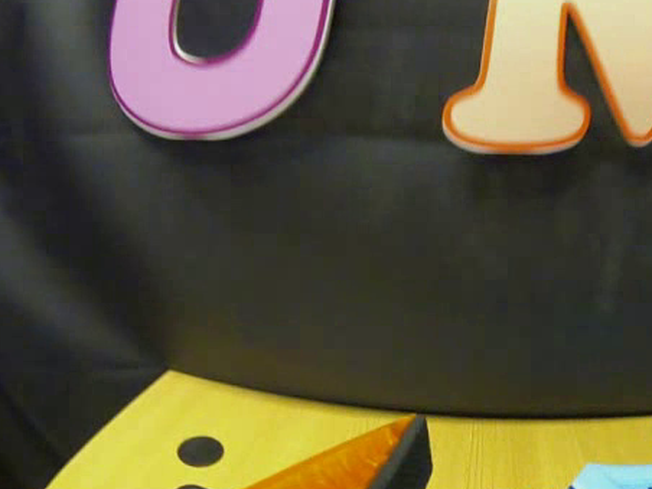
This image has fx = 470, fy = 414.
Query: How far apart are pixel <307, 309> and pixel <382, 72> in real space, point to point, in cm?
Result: ~24.6 centimetres
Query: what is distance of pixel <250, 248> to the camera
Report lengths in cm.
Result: ~43.0 centimetres
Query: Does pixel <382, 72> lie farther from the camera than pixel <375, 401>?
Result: No
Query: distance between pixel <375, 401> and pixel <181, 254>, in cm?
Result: ~26.1 centimetres
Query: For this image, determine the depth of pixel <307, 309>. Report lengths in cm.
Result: ~44.0 centimetres
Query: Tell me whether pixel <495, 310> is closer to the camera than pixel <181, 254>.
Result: Yes
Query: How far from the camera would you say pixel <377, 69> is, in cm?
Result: ~33.6 centimetres
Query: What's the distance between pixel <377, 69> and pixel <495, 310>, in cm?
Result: ~24.9 centimetres
